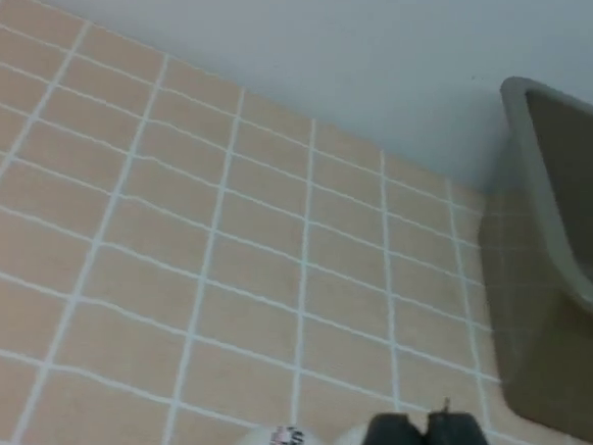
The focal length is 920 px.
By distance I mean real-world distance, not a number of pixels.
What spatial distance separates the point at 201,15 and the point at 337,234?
0.169m

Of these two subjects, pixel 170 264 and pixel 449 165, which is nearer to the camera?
pixel 170 264

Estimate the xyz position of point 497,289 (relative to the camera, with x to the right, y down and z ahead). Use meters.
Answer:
(0.106, 0.035, 0.476)

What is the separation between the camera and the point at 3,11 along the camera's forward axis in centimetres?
52.9

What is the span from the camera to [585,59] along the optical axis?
1.811 ft

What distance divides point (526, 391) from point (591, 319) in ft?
0.197

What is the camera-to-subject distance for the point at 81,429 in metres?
0.320

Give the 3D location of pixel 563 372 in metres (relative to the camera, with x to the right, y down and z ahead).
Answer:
(0.117, 0.066, 0.392)

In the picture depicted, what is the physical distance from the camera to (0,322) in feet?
1.132

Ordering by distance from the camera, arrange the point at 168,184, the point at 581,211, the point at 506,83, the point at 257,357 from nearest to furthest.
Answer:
the point at 257,357, the point at 168,184, the point at 506,83, the point at 581,211

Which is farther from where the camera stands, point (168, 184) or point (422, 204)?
point (422, 204)

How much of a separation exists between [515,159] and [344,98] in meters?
0.140

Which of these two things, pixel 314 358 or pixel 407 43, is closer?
pixel 314 358

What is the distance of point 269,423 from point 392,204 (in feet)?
0.691

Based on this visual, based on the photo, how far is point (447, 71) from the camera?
565mm

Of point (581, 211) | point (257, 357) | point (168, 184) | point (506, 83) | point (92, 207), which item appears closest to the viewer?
point (257, 357)

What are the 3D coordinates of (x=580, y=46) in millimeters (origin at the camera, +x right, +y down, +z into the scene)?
(172, -107, 548)

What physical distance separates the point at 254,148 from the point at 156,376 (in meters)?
0.199

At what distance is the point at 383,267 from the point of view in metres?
0.479

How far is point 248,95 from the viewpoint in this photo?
1.884 ft

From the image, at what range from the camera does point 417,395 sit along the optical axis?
15.94 inches

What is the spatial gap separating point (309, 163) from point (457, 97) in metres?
0.110

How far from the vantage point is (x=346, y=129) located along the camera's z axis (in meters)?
0.594
